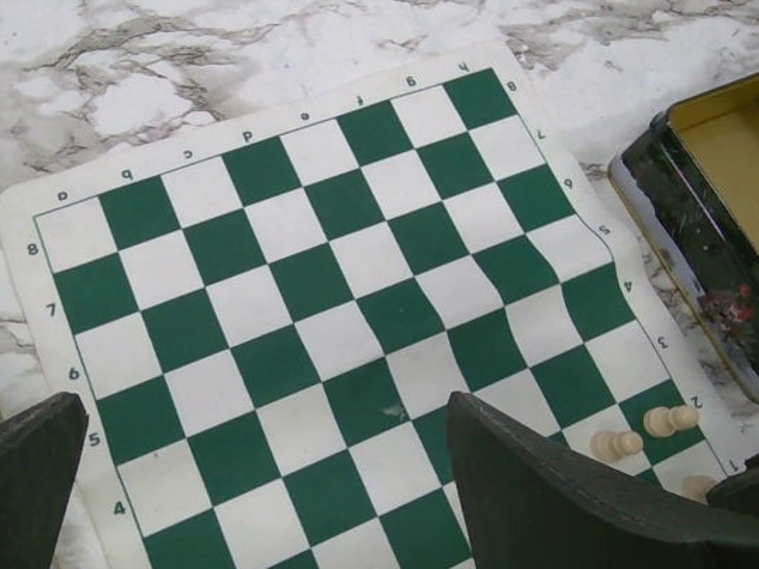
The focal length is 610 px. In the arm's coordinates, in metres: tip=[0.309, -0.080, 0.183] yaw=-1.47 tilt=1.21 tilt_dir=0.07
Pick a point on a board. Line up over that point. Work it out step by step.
Board: at (330, 261)
Where the gripper would land: (249, 474)
Error right in the image ≈ 0.043 m
Error up in the image ≈ 0.117 m
Image right, in the arm's axes = (cos(yaw), sin(yaw)) = (cos(-1.47), sin(-1.47)) = (0.101, -0.995)
Image up, in the arm's axes = (-sin(yaw), cos(yaw)) = (0.995, 0.101)
Move = error right × image right + error up × image up = 0.043 × (0.101, -0.995) + 0.117 × (0.995, 0.101) = (0.121, -0.031) m
Target = tip + move = (0.309, -0.080) + (0.121, -0.031) = (0.430, -0.111) m
Length of the move = √(0.121² + (-0.031)²) = 0.125 m
Lined up before the move (within 0.02 m)? 0.125 ≥ 0.02, so no
